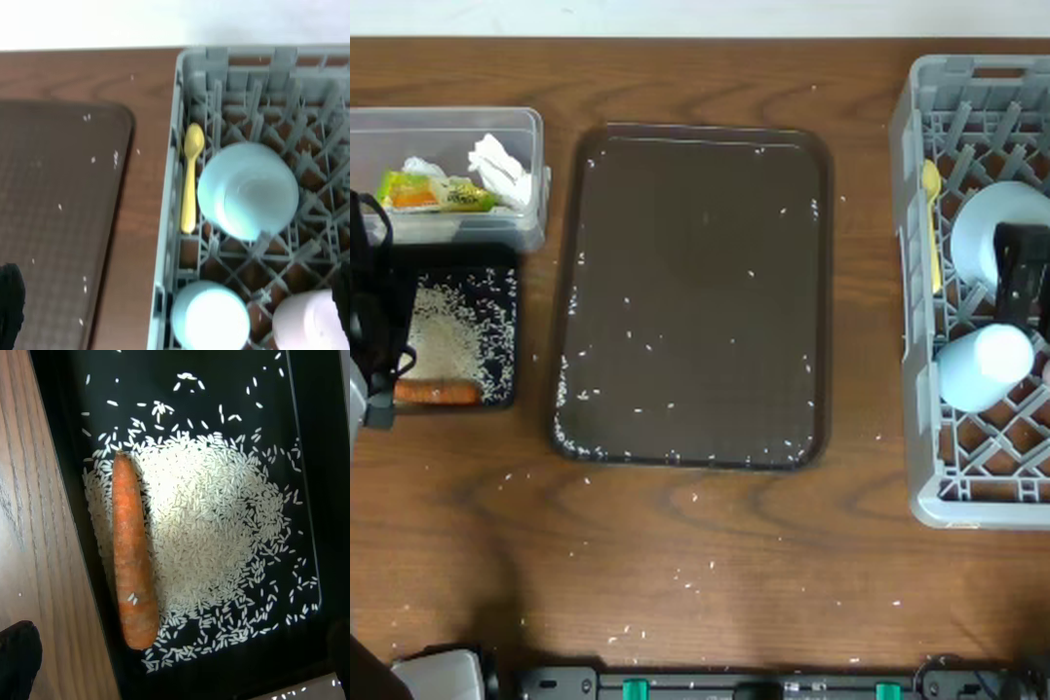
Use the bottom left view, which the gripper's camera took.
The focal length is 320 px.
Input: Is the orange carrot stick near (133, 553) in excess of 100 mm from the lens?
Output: Yes
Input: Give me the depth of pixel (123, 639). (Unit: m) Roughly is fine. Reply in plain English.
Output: From the lens, pixel (123, 639) is about 0.23 m away.
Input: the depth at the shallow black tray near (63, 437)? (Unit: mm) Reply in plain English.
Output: The distance between the lens and the shallow black tray near (63, 437) is 206 mm.
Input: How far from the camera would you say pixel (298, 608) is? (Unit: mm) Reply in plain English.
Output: From the viewpoint of this photo, pixel (298, 608) is 264 mm away.
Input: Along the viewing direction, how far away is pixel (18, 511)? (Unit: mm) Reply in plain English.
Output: Pixel (18, 511) sits 209 mm from the camera.
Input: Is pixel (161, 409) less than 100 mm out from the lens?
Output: No
